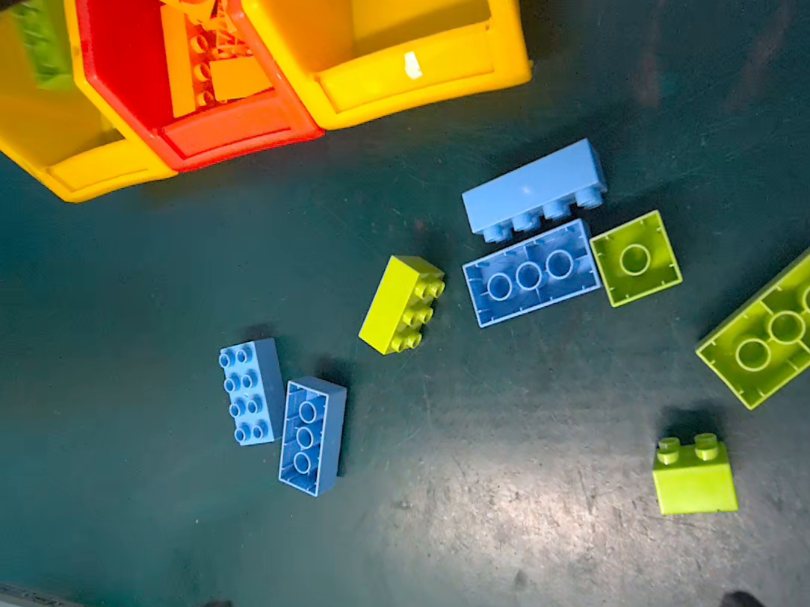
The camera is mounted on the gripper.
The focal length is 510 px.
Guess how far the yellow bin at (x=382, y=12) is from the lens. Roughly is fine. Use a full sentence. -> From the lens, the yellow bin at (x=382, y=12) is about 29 cm away.
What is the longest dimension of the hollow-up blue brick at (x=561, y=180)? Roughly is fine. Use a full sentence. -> The physical length of the hollow-up blue brick at (x=561, y=180) comes to roughly 6 cm.
